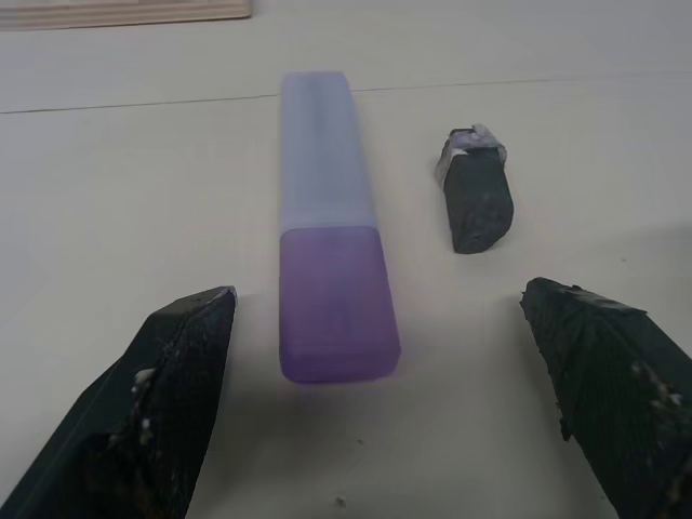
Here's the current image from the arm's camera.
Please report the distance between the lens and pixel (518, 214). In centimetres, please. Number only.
13.6
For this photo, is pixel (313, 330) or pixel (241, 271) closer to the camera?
pixel (313, 330)
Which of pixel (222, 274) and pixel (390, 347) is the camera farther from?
pixel (222, 274)
